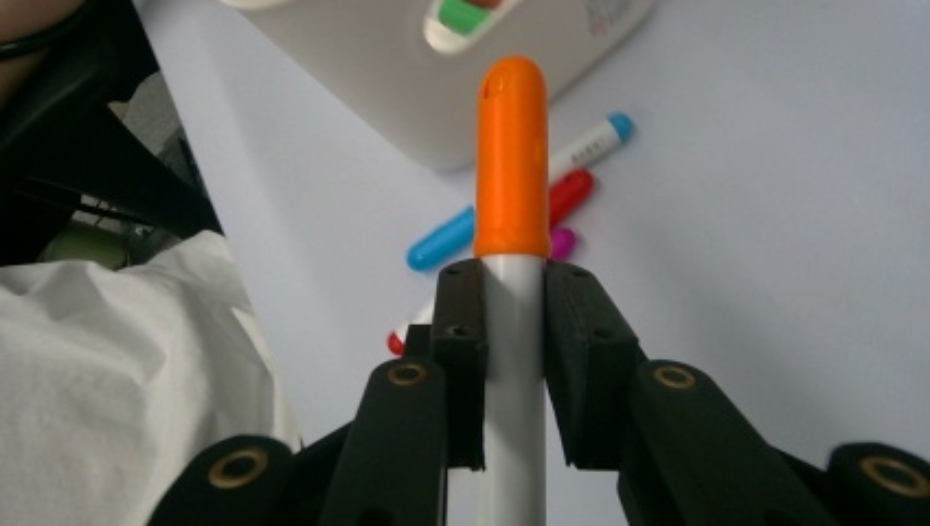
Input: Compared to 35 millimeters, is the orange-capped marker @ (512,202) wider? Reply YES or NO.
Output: NO.
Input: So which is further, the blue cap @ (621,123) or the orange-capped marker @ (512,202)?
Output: That's the blue cap.
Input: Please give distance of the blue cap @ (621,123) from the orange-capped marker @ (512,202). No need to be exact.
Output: It comes to 16 centimeters.
